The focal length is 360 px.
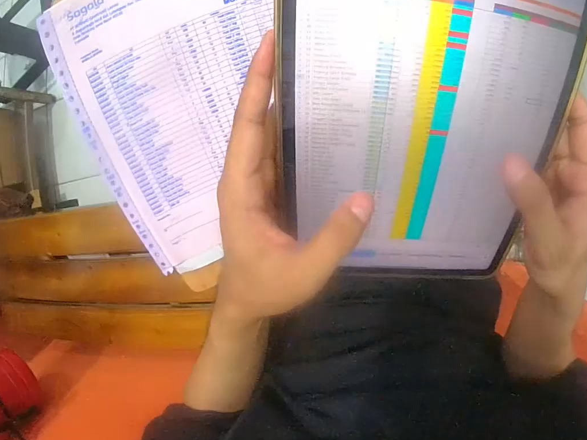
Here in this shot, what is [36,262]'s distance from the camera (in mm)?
666

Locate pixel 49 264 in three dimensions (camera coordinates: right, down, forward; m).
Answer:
(-0.569, 0.111, 0.672)

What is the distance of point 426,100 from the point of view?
16.5 cm

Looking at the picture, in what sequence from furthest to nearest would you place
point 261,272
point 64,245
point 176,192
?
point 64,245, point 176,192, point 261,272

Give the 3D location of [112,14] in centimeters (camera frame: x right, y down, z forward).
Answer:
(-15.9, -16.4, 23.1)

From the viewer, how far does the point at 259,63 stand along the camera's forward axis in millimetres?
163

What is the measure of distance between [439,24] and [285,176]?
121 mm

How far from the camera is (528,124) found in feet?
0.532

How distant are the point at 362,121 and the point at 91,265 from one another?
718mm

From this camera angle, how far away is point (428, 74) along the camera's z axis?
15.5cm

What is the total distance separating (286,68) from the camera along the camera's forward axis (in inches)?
6.45

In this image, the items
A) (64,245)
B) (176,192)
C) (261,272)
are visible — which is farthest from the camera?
(64,245)

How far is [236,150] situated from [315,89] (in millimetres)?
51

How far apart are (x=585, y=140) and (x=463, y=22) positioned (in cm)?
10.2

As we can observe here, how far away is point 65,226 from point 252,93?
2.157 feet

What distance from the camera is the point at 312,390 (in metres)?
0.307

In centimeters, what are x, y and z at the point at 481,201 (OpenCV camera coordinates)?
(11.9, -1.1, 20.3)

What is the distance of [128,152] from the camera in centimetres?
29.6

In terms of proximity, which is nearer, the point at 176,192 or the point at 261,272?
the point at 261,272

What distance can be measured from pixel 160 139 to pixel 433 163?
0.233 meters

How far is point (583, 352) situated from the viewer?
0.443 m
